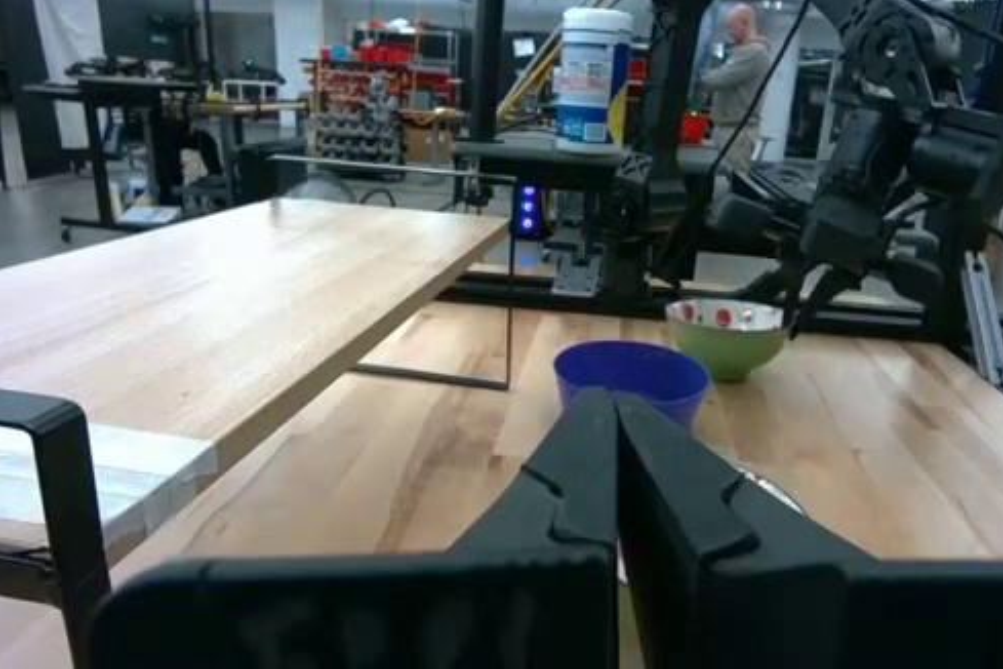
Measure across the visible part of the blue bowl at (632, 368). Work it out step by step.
Actual size ~ 11.9 cm
Opposite edges: (555, 366), (705, 392)
Apparent size = sqrt((705 - 555)**2 + (392 - 366)**2) = 152 px
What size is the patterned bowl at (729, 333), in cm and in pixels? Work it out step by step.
Actual size ~ 10.0 cm
Opposite edges: (675, 340), (784, 340)
Apparent size = 784 - 675 = 109 px
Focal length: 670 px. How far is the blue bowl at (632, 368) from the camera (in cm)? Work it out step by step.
Depth = focal length * actual size / apparent size = 670 * 11.9 / 152 = 52.5 cm
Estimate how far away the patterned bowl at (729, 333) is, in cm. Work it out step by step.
Depth = focal length * actual size / apparent size = 670 * 10.0 / 109 = 61.5 cm
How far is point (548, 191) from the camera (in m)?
1.059
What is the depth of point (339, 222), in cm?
44.6
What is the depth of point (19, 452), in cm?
17.0
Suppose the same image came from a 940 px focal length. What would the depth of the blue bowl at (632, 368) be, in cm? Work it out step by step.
Depth = focal length * actual size / apparent size = 940 * 11.9 / 152 = 73.6 cm
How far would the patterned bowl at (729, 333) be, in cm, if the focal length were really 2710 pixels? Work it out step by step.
Depth = focal length * actual size / apparent size = 2710 * 10.0 / 109 = 248.6 cm
